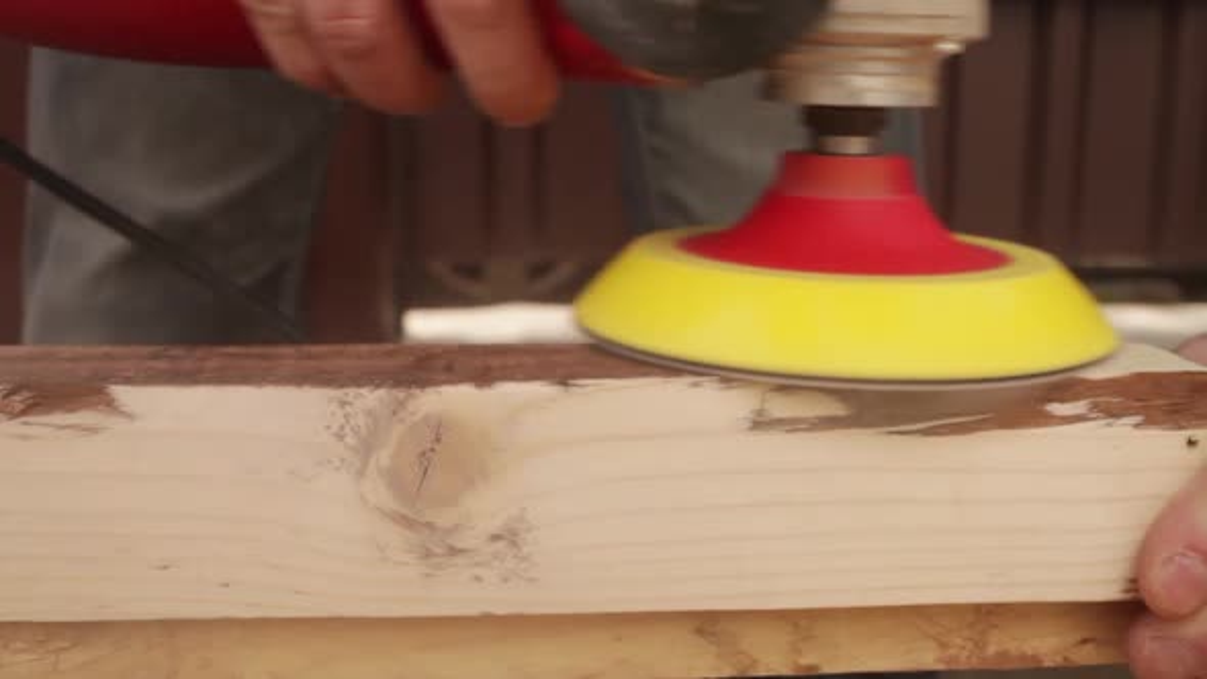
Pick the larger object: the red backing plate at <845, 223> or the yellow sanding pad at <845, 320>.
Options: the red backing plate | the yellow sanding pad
the yellow sanding pad

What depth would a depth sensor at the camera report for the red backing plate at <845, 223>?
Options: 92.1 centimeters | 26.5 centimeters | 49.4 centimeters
49.4 centimeters

